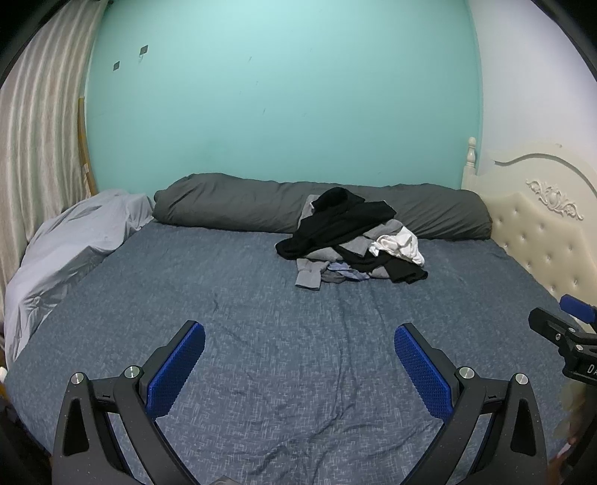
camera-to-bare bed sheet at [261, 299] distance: 0.64 metres
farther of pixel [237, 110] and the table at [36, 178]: no table visible
